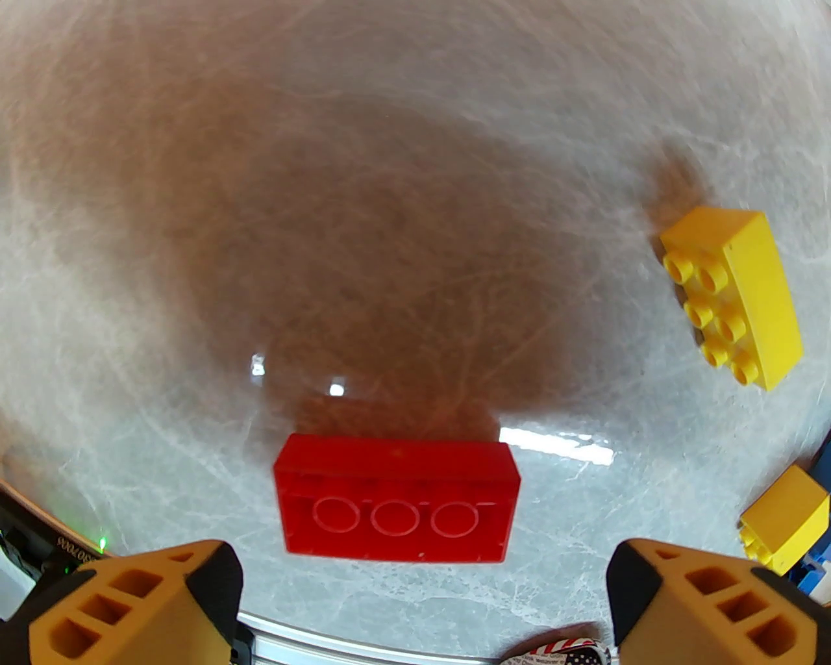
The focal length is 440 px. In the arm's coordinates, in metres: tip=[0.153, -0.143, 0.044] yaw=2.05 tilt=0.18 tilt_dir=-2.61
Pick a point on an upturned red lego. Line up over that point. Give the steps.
Upturned red lego: pixel (397, 497)
Where the gripper would land: (391, 509)
Error right in the image ~ 0.002 m
Error up in the image ~ 0.004 m
Image right, in the arm's axes = (cos(yaw), sin(yaw)) = (cos(2.05), sin(2.05)) = (-0.461, 0.887)
Image up, in the arm's axes = (-sin(yaw), cos(yaw)) = (-0.887, -0.461)
Move = error right * image right + error up * image up = 0.002 * (-0.461, 0.887) + 0.004 * (-0.887, -0.461) = (-0.004, 0.000) m
Goal = tip + move = (0.153, -0.143) + (-0.004, 0.000) = (0.149, -0.143) m
Length of the move = sqrt((-0.004)**2 + 0.000**2) = 0.004 m
Lined up already (within 0.02 m)? 0.004 < 0.02, so yes
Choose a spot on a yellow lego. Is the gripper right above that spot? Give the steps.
Yellow lego: pixel (732, 295)
Where the gripper would land: (391, 509)
Error right in the image ~ 0.084 m
Error up in the image ~ 0.060 m
Image right, in the arm's axes = (cos(yaw), sin(yaw)) = (cos(2.05), sin(2.05)) = (-0.461, 0.887)
Image up, in the arm's axes = (-sin(yaw), cos(yaw)) = (-0.887, -0.461)
Move = error right * image right + error up * image up = 0.084 * (-0.461, 0.887) + 0.060 * (-0.887, -0.461) = (-0.092, 0.047) m
Goal = tip + move = (0.153, -0.143) + (-0.092, 0.047) = (0.061, -0.096) m
Length of the move = sqrt((-0.092)**2 + 0.047**2) = 0.103 m
Lined up (within 0.02 m)? 0.103 >= 0.02, so no
